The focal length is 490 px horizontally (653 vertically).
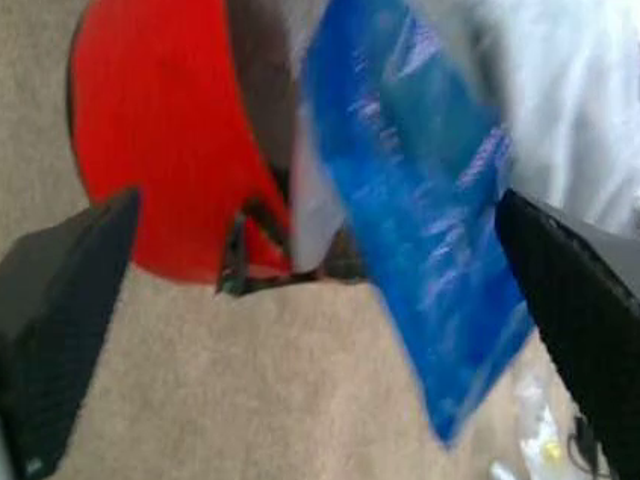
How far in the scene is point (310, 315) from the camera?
2.285 ft

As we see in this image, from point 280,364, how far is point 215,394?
0.110 m

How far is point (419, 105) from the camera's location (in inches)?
5.52

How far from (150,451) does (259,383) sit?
15.9cm

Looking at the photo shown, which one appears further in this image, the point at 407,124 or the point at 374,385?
the point at 374,385

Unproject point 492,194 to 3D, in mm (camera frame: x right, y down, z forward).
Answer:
(49, -10, 144)

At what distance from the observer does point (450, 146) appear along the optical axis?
0.142 meters

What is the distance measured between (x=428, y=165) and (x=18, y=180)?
0.408 m

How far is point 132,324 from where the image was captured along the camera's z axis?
48.1 cm

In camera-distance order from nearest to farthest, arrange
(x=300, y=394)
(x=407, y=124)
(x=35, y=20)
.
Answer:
(x=407, y=124)
(x=35, y=20)
(x=300, y=394)

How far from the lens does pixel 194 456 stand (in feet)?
1.674

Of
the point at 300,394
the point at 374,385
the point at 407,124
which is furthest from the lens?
the point at 374,385

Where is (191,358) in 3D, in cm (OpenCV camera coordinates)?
(-13.9, 9.6, 52.8)

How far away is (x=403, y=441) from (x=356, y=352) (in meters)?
0.149

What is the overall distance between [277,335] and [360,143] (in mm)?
516

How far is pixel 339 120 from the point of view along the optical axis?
142 mm

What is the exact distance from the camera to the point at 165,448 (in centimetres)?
48.5

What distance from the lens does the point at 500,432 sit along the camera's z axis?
44.11 inches

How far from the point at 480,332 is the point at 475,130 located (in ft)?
0.143

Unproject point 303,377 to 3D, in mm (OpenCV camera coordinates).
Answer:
(-22, 137, 663)

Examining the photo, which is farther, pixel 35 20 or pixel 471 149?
pixel 35 20

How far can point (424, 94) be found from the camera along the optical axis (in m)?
0.140
